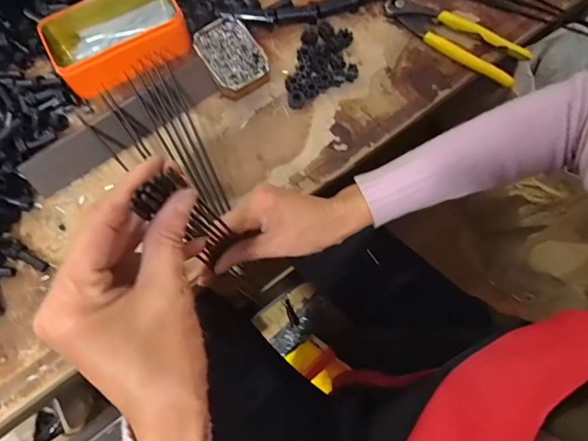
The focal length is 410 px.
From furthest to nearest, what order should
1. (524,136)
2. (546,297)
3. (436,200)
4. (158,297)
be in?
(546,297)
(436,200)
(524,136)
(158,297)

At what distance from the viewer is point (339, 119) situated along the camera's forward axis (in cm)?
45.6

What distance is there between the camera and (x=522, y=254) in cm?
60.6

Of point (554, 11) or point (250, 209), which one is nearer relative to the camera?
point (250, 209)

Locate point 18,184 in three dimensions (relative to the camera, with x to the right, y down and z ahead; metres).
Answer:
(-0.281, -0.037, 0.418)

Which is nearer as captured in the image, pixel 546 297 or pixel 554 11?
pixel 554 11

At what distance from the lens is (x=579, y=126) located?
0.334 meters

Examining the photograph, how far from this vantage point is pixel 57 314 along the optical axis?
17.7cm

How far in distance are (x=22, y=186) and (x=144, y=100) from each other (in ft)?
0.502

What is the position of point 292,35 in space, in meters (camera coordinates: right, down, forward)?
(-0.002, -0.210, 0.483)

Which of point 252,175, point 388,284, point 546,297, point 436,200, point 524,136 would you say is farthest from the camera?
point 546,297

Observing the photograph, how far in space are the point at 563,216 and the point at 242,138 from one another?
1.260 feet

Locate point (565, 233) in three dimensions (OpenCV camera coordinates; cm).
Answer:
(33.5, 1.7, 51.9)

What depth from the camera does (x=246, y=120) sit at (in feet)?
1.504

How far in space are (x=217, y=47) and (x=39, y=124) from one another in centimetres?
20.9

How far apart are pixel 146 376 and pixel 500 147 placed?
326 millimetres

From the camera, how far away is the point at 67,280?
179 millimetres

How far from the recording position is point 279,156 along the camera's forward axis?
1.457 feet

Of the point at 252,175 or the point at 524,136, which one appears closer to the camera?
the point at 524,136

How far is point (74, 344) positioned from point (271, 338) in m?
0.931

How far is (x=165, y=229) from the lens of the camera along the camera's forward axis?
212 millimetres

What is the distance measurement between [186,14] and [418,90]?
10.76 inches

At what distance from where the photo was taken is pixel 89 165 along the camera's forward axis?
0.447 meters
